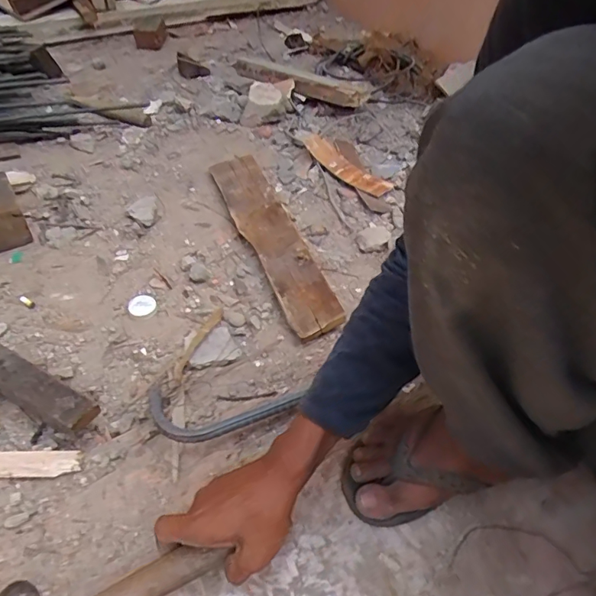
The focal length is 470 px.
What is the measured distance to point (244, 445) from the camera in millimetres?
529

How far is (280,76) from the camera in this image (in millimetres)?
1116

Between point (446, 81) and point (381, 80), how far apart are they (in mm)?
161

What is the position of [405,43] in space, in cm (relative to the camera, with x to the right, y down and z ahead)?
(29.2, -69.2, 128.9)

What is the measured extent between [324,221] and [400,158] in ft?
0.858

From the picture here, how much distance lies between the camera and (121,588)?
39.0cm

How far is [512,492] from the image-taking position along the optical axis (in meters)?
0.500

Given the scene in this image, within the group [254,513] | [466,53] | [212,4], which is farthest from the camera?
[212,4]

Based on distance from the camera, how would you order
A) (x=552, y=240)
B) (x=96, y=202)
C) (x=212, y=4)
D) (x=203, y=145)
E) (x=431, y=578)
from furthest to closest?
(x=212, y=4) → (x=203, y=145) → (x=96, y=202) → (x=431, y=578) → (x=552, y=240)

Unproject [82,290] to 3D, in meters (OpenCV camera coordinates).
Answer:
(-0.332, -0.011, 0.730)

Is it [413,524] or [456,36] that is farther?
[456,36]

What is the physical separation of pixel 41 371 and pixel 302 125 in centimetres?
75.4

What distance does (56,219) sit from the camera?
82.2cm

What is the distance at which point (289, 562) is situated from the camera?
1.466 feet

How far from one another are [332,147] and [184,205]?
0.327m

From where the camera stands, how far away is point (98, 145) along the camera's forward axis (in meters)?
0.980

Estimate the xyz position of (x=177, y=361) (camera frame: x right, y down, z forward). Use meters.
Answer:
(-0.163, 0.086, 0.643)

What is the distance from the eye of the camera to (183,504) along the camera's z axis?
0.489 metres

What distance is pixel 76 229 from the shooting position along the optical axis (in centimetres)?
81.3

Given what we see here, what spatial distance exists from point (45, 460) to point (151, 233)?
16.13 inches

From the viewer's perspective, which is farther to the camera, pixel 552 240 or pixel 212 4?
pixel 212 4

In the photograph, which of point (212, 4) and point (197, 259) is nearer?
point (197, 259)

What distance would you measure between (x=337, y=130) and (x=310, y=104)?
12.3cm
